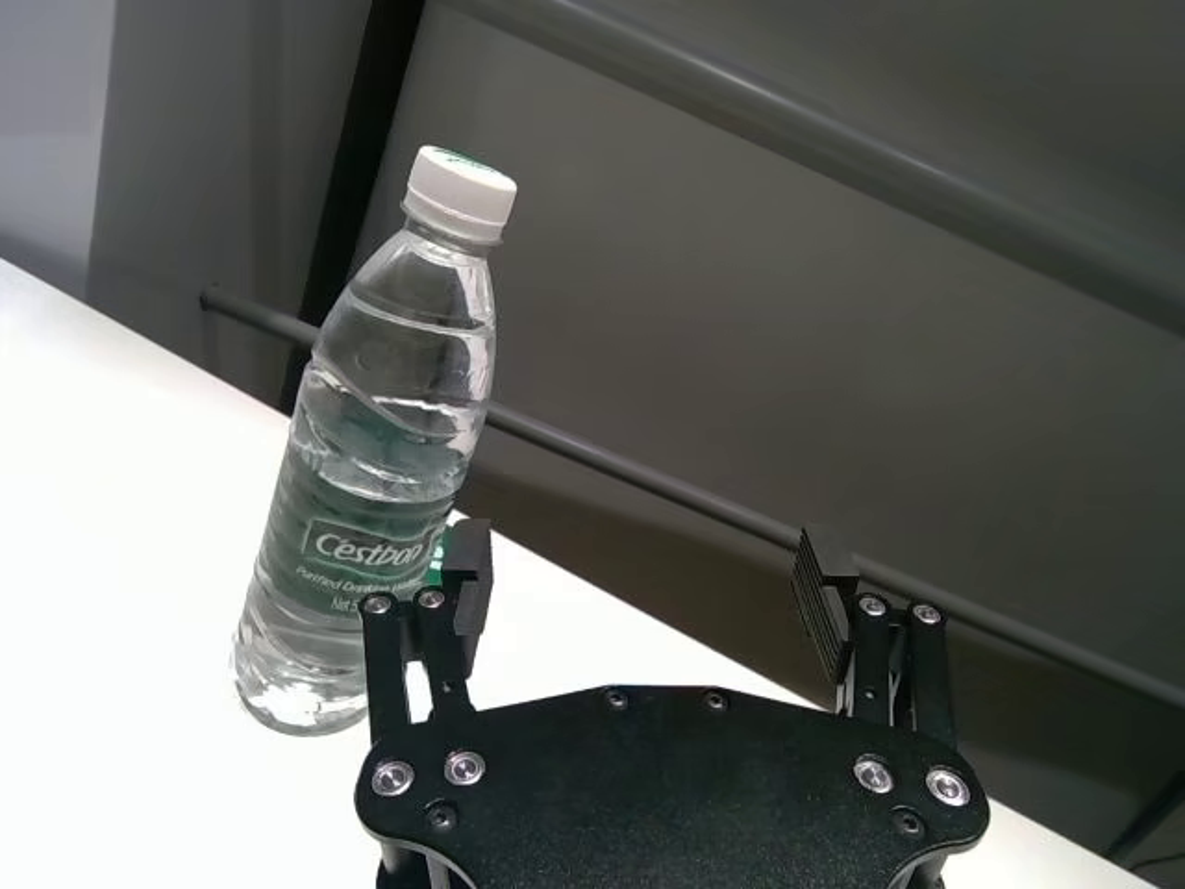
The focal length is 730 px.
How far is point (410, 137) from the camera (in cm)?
81.4
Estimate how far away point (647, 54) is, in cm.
55.2
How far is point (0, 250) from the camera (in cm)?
54.3
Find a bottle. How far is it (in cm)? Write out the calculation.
Pixel: (378, 502)
Endpoints: (290, 416), (466, 475)
Apparent size = sqrt((466 - 290)^2 + (475 - 416)^2) = 186 px
Physical size: about 5.9 cm
Distance = focal length * physical size / apparent size = 730 * 5.9 / 186 = 23.2 cm
